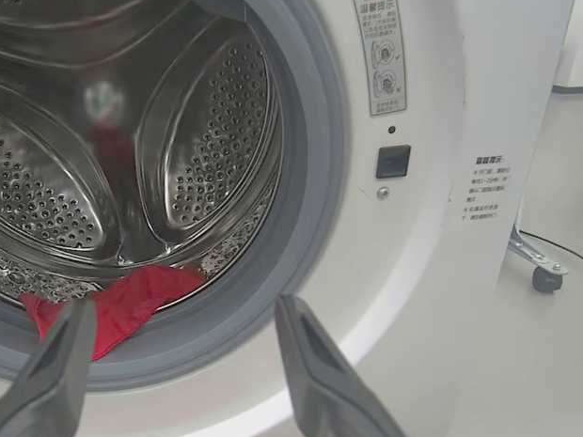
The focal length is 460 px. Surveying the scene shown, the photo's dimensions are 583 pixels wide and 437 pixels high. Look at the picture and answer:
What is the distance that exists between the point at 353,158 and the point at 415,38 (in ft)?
0.225

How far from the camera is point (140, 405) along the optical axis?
0.308m

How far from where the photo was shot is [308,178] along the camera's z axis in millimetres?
272

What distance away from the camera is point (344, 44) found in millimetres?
244

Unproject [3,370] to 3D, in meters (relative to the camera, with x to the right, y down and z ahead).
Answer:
(-0.193, 0.105, 0.275)

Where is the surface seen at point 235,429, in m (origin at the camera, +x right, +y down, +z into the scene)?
(-0.039, 0.152, 0.329)

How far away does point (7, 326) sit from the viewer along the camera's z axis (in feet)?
0.984

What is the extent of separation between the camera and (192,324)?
12.29 inches

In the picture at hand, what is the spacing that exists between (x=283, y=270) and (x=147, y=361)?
0.108m

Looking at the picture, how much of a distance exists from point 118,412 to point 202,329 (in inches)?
3.44

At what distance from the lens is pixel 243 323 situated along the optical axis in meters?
0.304

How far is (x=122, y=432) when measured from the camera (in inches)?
12.33

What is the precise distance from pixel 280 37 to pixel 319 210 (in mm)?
103

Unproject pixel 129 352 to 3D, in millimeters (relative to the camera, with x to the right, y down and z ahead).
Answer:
(-108, 93, 298)

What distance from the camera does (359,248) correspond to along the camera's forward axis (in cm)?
30.7

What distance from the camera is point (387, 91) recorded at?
26.8 cm
